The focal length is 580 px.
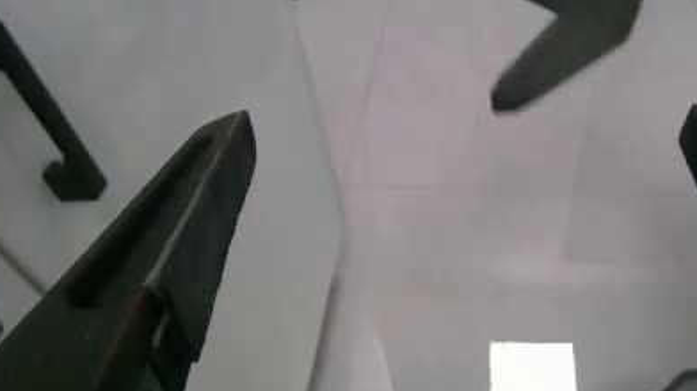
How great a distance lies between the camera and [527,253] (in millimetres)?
867

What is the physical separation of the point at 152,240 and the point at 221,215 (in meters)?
0.018

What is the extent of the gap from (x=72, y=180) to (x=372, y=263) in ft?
2.090

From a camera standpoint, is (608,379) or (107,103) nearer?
(107,103)

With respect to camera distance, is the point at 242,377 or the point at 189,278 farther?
the point at 242,377

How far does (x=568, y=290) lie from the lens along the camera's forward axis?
81.7 cm

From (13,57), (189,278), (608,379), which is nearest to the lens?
(189,278)

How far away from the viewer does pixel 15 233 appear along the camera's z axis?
0.971 ft

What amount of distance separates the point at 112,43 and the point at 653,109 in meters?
0.982

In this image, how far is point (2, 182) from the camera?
0.938 feet

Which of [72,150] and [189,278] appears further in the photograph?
[72,150]

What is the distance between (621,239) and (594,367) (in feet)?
0.700

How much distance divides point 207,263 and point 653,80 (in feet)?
3.864

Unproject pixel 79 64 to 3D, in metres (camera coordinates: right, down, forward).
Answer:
(-0.144, -0.071, 0.328)

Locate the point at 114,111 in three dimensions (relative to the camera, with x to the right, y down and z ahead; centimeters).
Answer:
(-13.7, -5.1, 36.1)

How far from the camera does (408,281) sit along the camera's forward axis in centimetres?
87.9

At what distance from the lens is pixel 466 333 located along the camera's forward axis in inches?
31.82

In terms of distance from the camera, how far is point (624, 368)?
73.6 centimetres

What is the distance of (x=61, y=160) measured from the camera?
0.314 metres

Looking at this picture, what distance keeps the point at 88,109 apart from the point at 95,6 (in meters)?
0.058

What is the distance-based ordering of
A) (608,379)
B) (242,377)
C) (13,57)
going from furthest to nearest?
(608,379), (242,377), (13,57)

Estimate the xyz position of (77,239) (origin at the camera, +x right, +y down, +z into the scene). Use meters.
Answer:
(-0.146, 0.023, 0.338)

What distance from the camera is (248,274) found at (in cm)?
57.2
